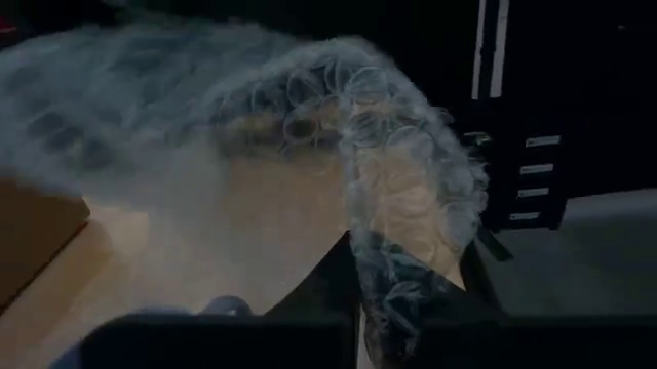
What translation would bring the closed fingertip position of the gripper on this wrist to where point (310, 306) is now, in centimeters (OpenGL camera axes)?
(-1.4, -0.2, 5.0)

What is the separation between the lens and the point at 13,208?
0.37 m

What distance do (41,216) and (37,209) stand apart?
1.0 centimetres

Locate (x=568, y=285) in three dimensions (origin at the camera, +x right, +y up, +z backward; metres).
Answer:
(0.739, -0.305, -1.025)

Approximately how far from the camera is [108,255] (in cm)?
39.7

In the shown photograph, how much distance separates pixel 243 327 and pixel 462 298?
45 millimetres

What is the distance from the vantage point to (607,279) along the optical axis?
1.03 metres

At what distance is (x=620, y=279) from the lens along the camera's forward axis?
1.02 meters

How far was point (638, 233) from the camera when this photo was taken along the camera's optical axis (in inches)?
45.25

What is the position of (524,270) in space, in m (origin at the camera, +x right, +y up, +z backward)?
(0.636, -0.272, -1.087)

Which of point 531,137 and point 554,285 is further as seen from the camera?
point 554,285

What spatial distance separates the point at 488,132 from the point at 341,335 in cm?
52.0

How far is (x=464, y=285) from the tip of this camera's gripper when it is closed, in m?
0.21

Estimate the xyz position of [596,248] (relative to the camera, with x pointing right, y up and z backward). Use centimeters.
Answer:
(90.8, -20.8, -112.2)

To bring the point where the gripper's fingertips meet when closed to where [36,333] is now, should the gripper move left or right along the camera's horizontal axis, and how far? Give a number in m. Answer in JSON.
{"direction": "left", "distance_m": 0.291}

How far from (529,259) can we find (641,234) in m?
0.42

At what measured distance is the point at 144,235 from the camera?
0.42 m

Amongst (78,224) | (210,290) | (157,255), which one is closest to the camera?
(210,290)

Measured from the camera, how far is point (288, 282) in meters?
0.30

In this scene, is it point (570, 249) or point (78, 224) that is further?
point (570, 249)

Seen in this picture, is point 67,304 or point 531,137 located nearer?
point 67,304

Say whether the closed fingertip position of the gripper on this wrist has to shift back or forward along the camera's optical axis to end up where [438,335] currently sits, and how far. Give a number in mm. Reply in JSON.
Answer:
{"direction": "back", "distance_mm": 58}

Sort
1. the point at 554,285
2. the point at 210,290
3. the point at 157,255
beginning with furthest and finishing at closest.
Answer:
the point at 554,285
the point at 157,255
the point at 210,290

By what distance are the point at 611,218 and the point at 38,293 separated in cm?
160.5

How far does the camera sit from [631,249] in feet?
3.61

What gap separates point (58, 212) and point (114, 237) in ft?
0.26

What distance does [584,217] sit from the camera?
1239 mm
